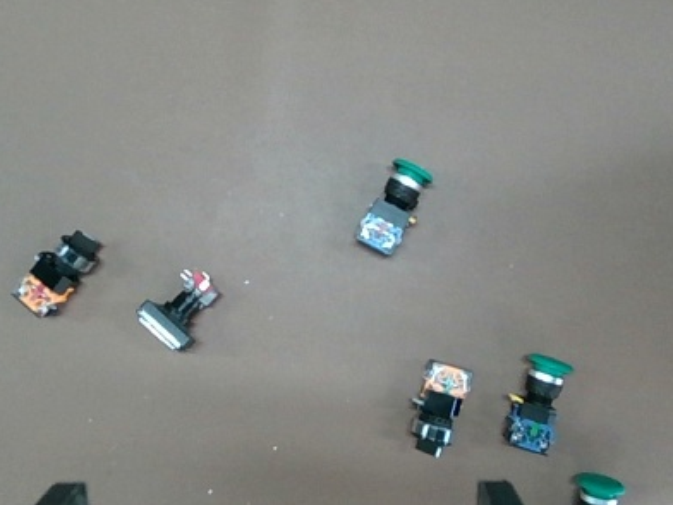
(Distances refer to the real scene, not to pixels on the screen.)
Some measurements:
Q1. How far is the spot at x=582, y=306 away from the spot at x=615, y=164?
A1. 5.0 inches

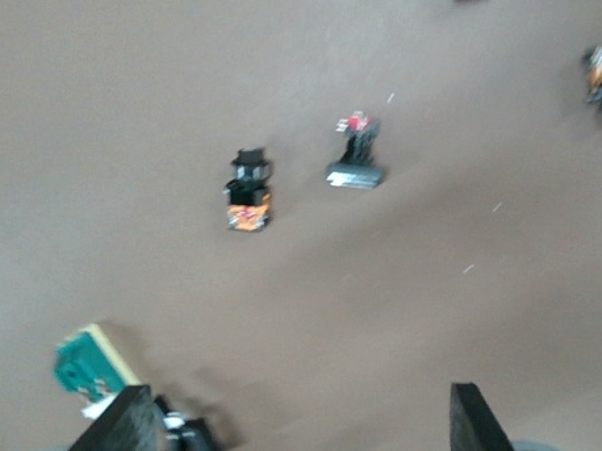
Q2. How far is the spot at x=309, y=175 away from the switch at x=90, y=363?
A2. 12.1 inches

